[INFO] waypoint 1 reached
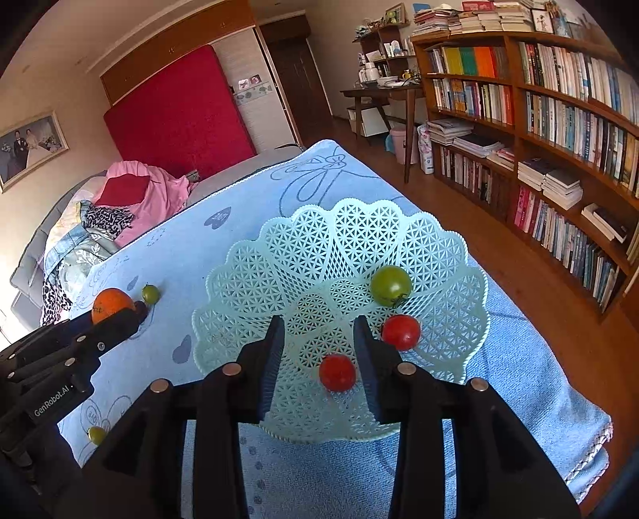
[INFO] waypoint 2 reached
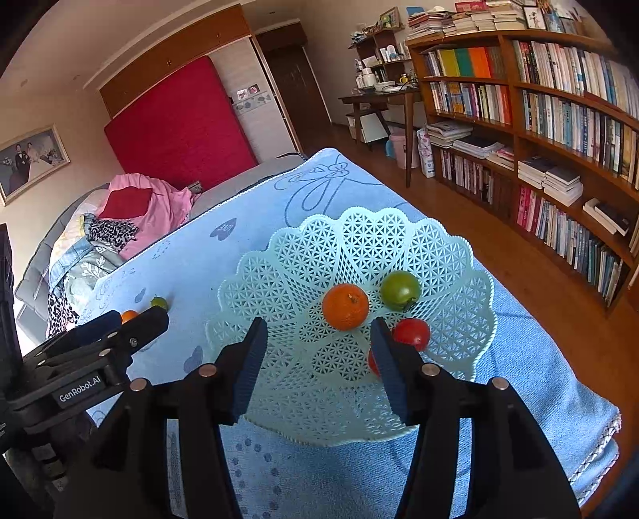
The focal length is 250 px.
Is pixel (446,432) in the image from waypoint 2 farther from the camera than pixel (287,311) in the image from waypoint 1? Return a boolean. false
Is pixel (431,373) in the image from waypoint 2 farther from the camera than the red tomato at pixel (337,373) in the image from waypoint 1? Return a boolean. false
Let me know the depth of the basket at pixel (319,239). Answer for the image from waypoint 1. 25.5 cm
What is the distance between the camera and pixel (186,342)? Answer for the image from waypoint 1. 24.9 cm
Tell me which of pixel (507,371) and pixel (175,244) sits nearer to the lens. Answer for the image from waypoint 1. pixel (507,371)
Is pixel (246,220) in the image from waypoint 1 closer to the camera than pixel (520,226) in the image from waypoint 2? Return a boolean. true
